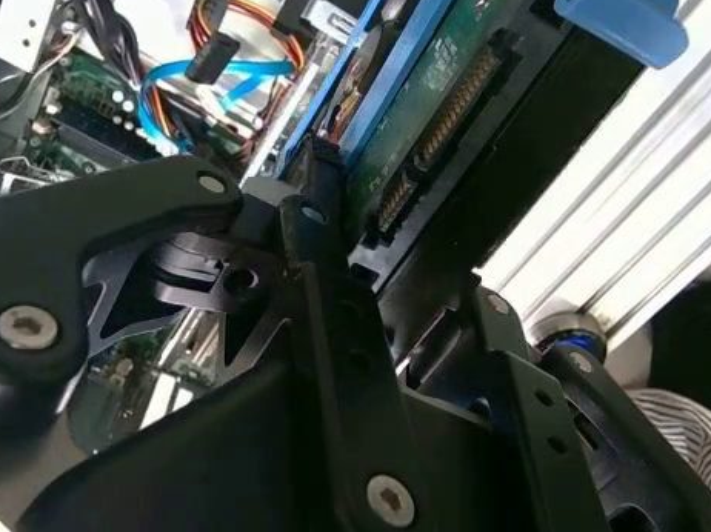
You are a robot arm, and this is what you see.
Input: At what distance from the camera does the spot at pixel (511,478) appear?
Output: 8.2 cm
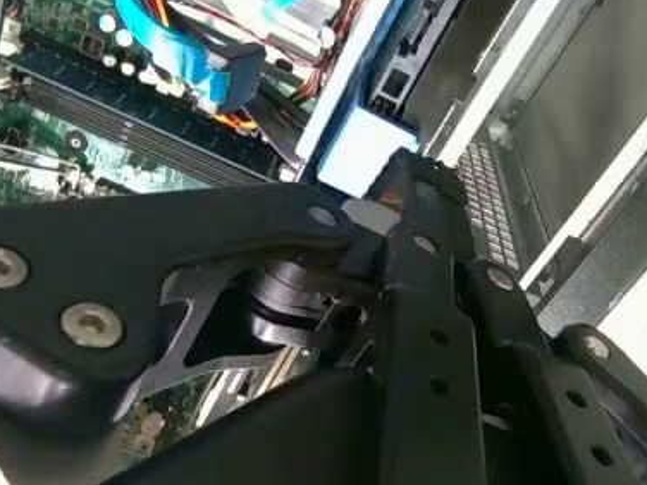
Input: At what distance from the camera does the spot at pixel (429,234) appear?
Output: 12.3 cm
